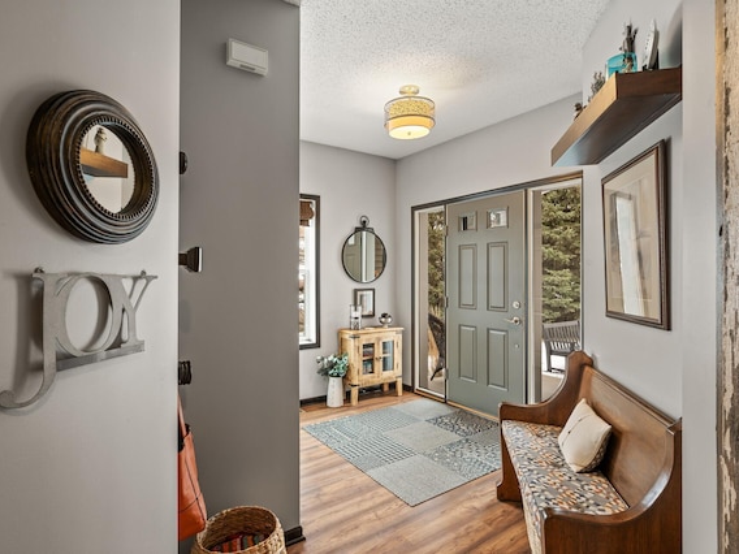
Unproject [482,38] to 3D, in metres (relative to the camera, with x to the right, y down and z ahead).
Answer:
(0.69, -1.46, 2.50)

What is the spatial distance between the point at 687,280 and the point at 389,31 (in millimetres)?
2215

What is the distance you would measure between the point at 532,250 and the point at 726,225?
317 centimetres

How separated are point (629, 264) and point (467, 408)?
263cm

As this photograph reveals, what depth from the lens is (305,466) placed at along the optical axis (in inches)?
115

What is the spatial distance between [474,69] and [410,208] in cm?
210

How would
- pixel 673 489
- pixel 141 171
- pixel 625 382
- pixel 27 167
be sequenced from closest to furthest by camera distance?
pixel 27 167 → pixel 141 171 → pixel 673 489 → pixel 625 382

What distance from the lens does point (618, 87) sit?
4.78 feet

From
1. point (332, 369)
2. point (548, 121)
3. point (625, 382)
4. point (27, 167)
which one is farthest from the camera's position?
point (332, 369)

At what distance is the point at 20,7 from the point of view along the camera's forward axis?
0.75 m

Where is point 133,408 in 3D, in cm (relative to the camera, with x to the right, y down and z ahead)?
(-60, 33, 104)

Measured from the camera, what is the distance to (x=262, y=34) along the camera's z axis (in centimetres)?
203

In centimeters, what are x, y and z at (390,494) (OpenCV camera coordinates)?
(13, 134, 252)

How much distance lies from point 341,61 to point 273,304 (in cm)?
178

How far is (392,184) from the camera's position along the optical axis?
5065mm

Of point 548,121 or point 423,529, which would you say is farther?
point 548,121

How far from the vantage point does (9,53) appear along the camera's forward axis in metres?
0.74

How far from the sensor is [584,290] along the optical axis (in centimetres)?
268

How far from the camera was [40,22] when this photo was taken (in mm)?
793

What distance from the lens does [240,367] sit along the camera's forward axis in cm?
196

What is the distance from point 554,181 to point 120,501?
3450 mm

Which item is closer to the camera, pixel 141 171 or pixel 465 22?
pixel 141 171

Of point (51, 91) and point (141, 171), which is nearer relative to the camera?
point (51, 91)
